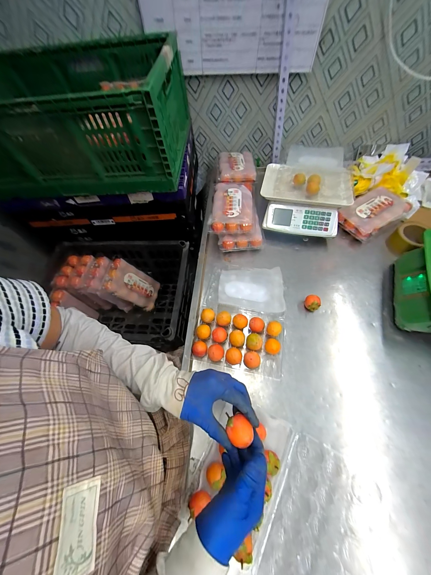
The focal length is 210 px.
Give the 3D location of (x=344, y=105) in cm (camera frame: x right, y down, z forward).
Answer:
(45.8, -64.7, 74.0)

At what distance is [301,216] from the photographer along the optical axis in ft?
2.188

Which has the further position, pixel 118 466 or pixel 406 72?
pixel 406 72

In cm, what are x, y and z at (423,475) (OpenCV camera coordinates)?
(39.6, 35.9, 39.5)

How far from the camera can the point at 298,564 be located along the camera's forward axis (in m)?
0.350

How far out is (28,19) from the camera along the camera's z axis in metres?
0.570

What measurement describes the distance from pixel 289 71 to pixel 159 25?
1.353ft

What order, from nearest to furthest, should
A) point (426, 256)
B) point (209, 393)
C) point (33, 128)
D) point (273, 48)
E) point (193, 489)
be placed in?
point (209, 393) → point (193, 489) → point (33, 128) → point (426, 256) → point (273, 48)

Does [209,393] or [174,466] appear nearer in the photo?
[209,393]

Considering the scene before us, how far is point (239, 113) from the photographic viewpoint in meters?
0.800

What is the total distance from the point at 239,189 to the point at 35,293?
64.7 centimetres

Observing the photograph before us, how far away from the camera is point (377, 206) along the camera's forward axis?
674 mm

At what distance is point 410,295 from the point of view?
0.535 m

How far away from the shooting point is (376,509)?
370 mm

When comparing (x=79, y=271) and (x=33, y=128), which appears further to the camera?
(x=79, y=271)

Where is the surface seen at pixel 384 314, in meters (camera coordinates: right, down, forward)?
(0.454, 0.073, 0.558)

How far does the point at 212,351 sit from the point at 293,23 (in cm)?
93.2

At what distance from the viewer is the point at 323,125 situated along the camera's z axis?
789 millimetres

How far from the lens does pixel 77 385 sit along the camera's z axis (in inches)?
8.29

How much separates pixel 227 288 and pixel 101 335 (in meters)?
0.371

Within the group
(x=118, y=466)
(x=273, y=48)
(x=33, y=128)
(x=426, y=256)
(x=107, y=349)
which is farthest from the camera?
(x=273, y=48)

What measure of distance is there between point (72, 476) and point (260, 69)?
104.2 centimetres

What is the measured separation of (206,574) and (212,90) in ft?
3.771
